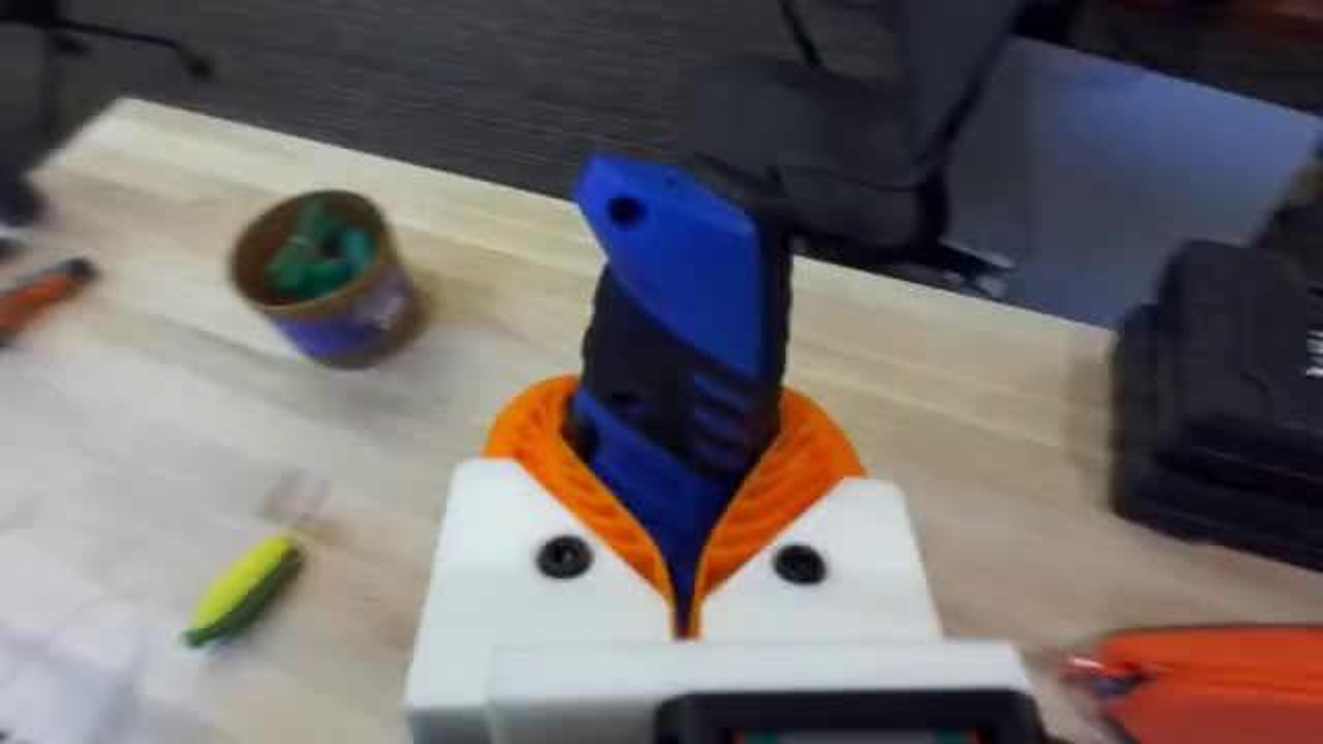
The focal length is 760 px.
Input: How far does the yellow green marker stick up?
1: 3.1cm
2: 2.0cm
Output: 1
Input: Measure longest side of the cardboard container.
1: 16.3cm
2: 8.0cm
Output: 1
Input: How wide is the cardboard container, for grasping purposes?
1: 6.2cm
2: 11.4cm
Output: 2
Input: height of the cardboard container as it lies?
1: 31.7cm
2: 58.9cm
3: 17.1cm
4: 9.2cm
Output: 4
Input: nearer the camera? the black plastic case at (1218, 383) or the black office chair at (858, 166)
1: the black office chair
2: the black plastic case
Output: 2
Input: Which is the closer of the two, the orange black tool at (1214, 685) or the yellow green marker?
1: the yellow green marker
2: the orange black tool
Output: 2
